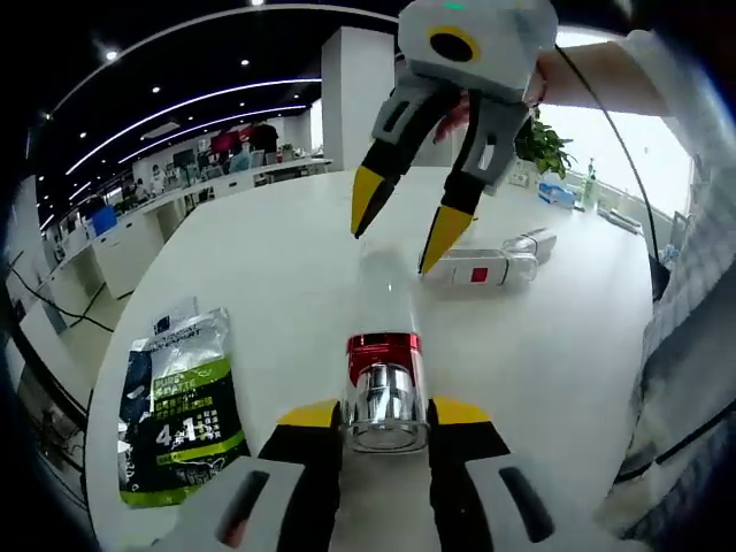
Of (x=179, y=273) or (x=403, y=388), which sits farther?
(x=179, y=273)

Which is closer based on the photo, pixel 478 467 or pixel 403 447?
pixel 478 467

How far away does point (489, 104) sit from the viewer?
106mm

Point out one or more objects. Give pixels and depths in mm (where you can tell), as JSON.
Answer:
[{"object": "green packet", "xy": [183, 416]}, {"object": "white table", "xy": [289, 265], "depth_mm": 259}, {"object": "red label", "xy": [482, 271], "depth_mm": 205}, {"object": "smaller bottle", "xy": [531, 242], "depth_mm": 244}, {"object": "long bottle", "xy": [385, 374], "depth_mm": 101}]

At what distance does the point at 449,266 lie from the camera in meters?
0.202

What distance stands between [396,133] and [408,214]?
272mm

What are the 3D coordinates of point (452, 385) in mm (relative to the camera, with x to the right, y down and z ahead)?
(44, 57, 132)

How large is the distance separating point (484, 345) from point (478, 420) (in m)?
0.086

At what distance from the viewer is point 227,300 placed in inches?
8.07

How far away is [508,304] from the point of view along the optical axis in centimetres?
19.4

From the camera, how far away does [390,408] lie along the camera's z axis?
0.089 meters

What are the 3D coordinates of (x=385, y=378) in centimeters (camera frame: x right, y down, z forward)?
(0.3, 3.8, 9.9)

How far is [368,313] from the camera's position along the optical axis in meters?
0.126

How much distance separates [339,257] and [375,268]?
0.388 ft

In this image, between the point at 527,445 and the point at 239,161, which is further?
the point at 239,161

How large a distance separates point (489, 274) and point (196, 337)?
263mm

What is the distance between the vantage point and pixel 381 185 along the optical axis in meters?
0.152

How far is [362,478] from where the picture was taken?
8.8cm
